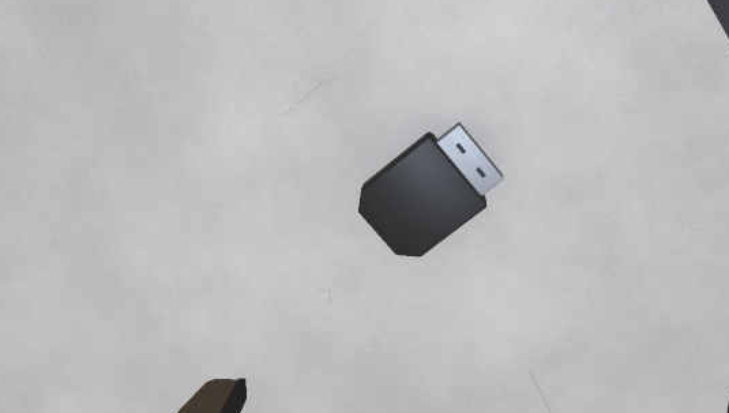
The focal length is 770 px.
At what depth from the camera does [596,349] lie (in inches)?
10.26

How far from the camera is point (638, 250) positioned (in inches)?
9.77

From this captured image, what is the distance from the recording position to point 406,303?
264mm

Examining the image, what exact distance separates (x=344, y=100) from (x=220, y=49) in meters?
0.042

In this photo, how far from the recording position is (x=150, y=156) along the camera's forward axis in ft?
0.850

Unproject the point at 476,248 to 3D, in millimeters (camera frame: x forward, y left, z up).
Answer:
(255, -37, -14)

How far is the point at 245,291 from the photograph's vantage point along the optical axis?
27.0cm

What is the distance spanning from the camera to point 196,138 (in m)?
0.255

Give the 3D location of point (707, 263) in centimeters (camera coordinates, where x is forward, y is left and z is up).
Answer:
(24.7, -11.3, -1.9)

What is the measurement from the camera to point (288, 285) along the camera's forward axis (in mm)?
267

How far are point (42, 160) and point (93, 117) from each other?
24 millimetres

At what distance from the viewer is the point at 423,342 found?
26.8 centimetres
